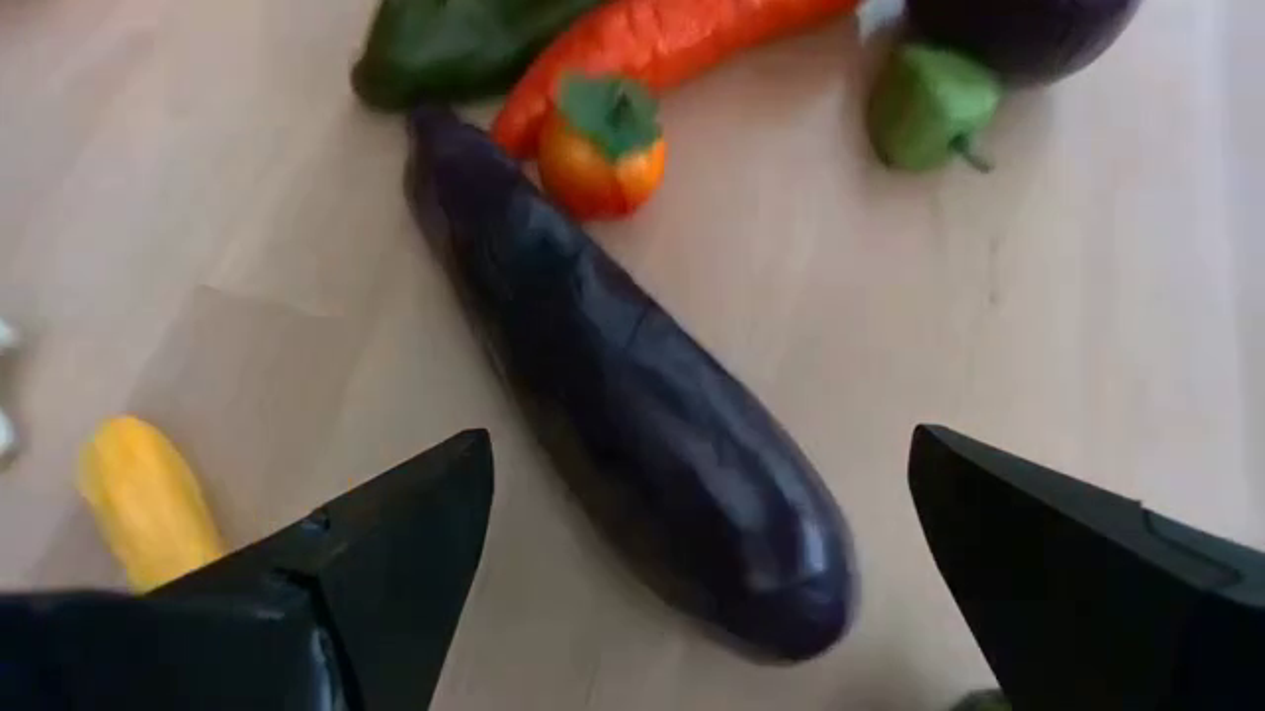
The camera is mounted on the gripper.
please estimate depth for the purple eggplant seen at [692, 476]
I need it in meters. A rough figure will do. About 0.12 m.
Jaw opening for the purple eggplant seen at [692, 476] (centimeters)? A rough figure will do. About 4 cm.
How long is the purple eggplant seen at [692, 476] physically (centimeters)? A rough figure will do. About 15 cm.
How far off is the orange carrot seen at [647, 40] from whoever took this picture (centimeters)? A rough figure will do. About 17 cm.
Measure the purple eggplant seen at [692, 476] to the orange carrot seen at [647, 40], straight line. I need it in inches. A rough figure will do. About 5 in.
